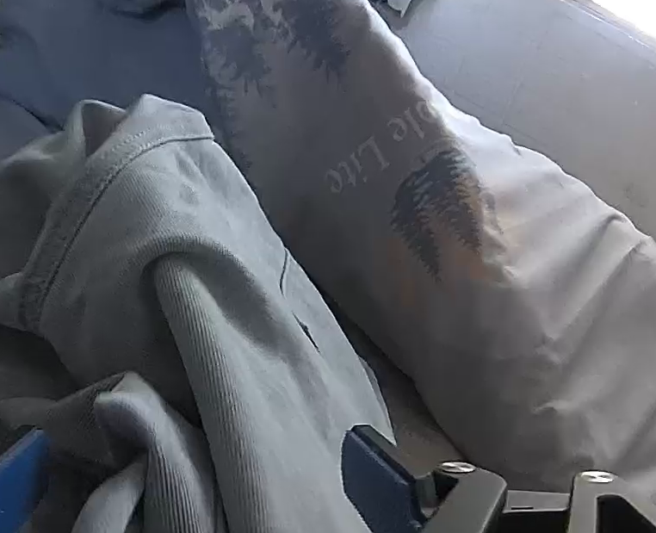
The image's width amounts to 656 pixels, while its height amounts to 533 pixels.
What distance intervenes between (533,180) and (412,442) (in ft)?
0.946

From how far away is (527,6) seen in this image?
1.034m

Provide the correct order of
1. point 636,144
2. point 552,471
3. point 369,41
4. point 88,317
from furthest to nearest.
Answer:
1. point 636,144
2. point 369,41
3. point 552,471
4. point 88,317

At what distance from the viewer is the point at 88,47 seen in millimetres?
765

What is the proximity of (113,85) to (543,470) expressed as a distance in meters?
0.644

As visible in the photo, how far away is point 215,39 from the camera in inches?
22.86

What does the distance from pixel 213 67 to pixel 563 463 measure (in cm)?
46.3

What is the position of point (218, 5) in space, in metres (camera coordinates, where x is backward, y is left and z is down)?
(-0.583, 0.098, -0.254)

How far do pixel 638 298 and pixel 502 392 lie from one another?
219 millimetres

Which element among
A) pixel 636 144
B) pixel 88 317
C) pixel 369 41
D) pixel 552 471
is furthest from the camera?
pixel 636 144

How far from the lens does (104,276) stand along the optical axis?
19.0cm

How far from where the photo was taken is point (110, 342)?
0.618ft

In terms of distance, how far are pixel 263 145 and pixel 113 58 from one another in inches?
11.83

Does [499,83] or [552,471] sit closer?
[552,471]

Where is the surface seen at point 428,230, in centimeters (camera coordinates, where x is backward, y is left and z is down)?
(-51.1, -8.1, -2.9)

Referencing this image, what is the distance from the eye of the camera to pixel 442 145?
513 millimetres

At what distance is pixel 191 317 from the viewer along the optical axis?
172 mm

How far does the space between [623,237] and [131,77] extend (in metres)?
0.604

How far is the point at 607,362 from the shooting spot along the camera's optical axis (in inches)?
21.07

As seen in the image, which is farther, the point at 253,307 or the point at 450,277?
the point at 450,277

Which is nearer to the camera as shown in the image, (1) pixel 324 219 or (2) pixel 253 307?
(2) pixel 253 307

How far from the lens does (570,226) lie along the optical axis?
60.1cm

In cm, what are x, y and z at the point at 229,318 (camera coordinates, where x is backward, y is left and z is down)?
(-19.6, 3.0, 1.6)
